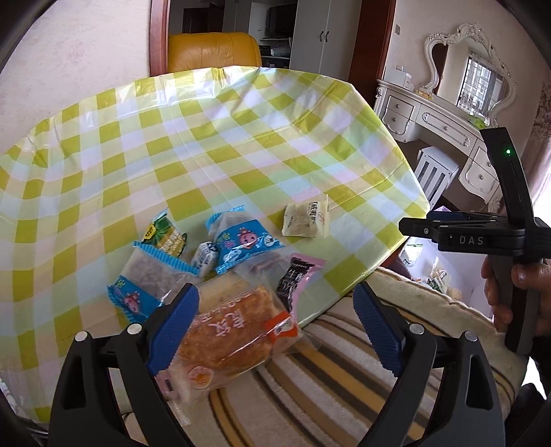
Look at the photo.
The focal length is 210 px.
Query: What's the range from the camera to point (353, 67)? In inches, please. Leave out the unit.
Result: 49.1
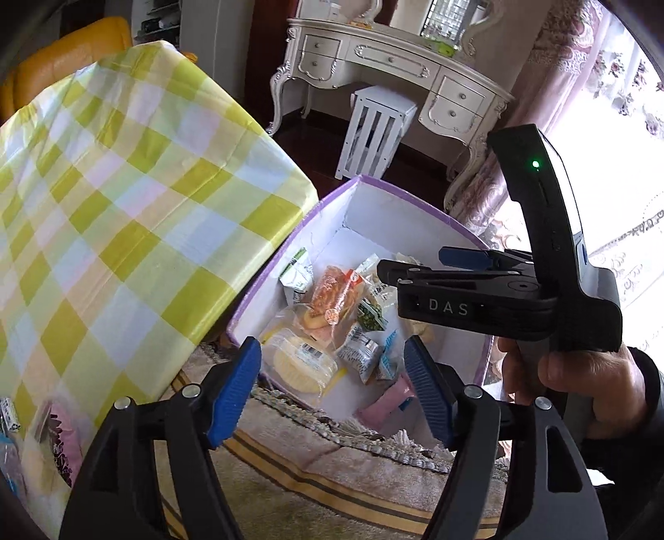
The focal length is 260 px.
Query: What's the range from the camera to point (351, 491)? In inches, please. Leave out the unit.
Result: 3.7
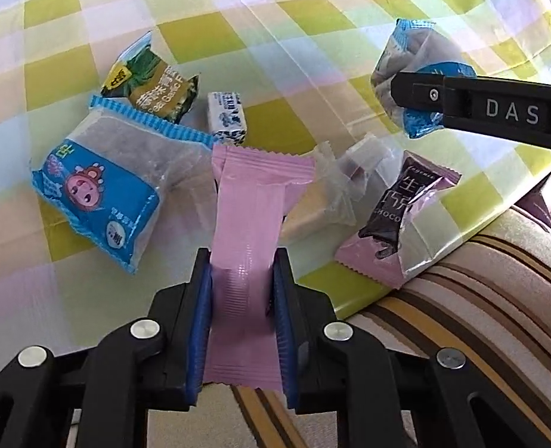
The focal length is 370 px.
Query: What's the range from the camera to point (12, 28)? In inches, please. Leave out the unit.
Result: 9.0
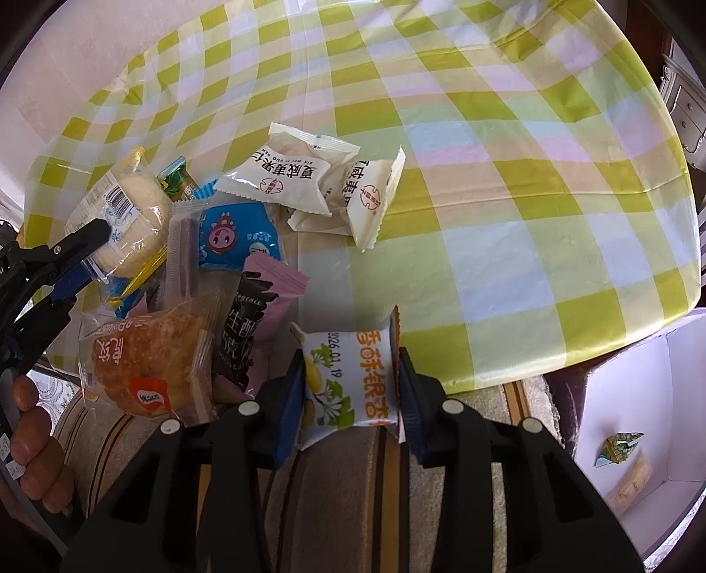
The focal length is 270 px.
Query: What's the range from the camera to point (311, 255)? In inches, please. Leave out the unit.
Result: 6.4
